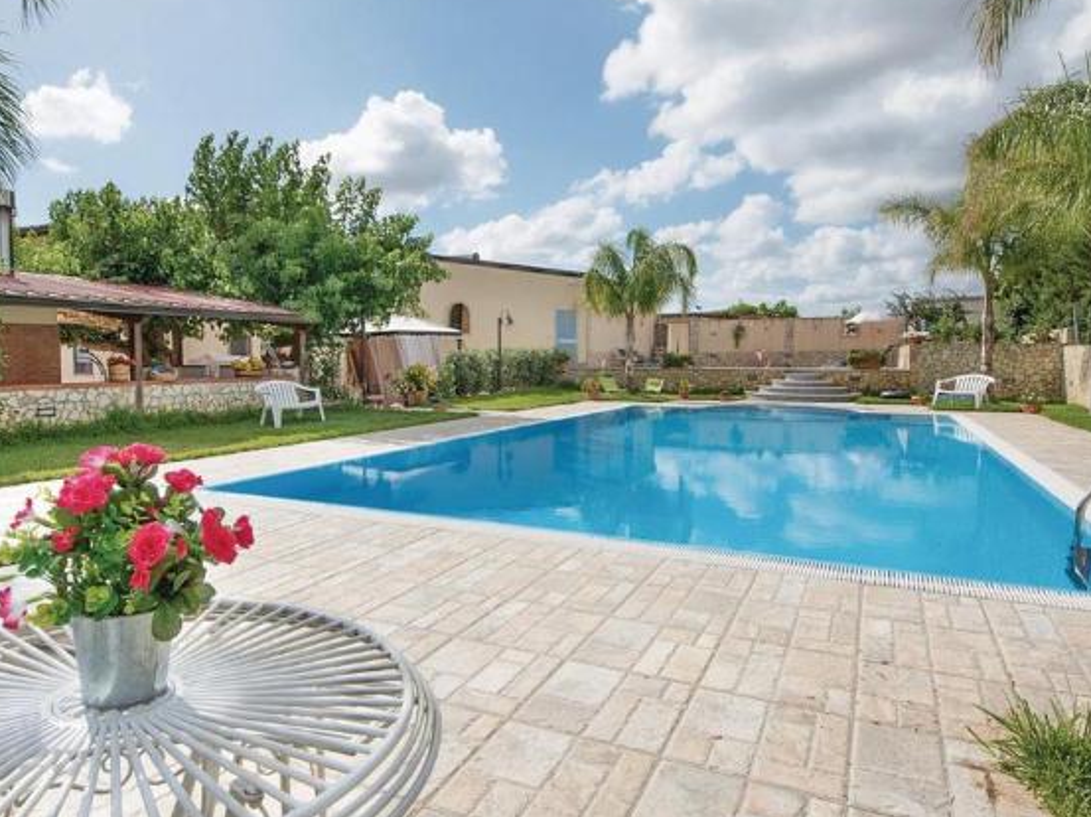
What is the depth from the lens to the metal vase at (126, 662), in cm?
152.9
